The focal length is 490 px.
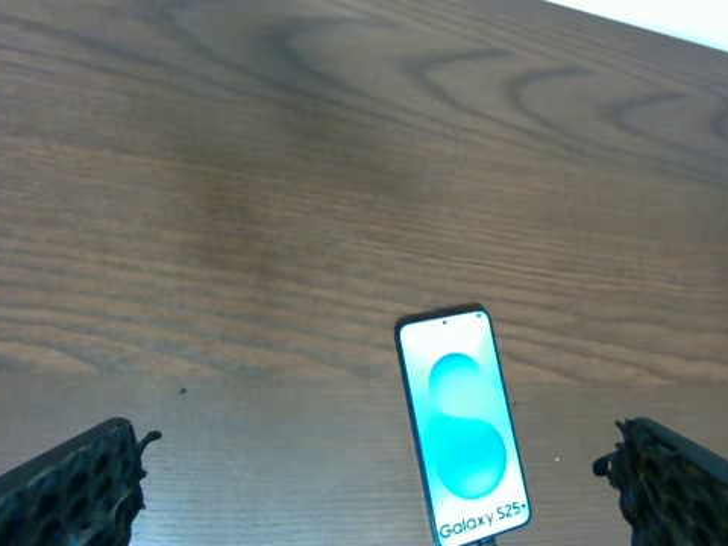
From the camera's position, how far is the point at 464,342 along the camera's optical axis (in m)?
0.36

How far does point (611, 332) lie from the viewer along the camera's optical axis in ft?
1.34

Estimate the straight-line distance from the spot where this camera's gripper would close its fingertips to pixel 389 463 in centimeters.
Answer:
26.0

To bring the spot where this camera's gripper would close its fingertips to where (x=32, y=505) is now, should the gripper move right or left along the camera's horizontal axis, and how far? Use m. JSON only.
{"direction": "left", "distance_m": 0.048}

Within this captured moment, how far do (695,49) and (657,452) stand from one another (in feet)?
1.90

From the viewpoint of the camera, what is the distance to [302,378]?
33.1 centimetres

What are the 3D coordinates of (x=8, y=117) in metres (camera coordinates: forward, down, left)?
(0.310, -0.097, 0.223)

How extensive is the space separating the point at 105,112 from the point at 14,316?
0.461 ft

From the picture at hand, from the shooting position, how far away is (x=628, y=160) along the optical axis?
44.8 cm

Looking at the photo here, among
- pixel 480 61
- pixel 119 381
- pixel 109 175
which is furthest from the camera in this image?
pixel 480 61

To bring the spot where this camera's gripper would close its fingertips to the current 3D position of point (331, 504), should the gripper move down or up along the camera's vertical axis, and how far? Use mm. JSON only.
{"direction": "down", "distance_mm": 117}

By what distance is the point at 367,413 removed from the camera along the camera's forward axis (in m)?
0.34

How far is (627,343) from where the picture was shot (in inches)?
16.13

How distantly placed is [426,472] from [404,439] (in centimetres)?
2.7

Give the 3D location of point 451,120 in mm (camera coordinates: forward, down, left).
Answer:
(401, -125, -72)

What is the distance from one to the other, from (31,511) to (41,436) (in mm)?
262

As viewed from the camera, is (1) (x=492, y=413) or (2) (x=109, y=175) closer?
(2) (x=109, y=175)

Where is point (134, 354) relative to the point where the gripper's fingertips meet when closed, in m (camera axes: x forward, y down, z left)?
(0.210, 0.016, 0.142)

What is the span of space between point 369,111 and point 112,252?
209mm

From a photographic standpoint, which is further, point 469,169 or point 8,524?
point 469,169

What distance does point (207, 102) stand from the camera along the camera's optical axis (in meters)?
0.35

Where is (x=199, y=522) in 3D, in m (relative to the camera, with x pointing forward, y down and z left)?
(0.298, 0.151, 0.099)

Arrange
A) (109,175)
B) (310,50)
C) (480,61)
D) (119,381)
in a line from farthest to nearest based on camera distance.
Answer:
1. (480,61)
2. (310,50)
3. (109,175)
4. (119,381)

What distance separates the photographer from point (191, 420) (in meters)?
0.31

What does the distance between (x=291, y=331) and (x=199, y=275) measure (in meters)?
0.07

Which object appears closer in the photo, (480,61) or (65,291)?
(65,291)

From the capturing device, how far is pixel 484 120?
16.17 inches
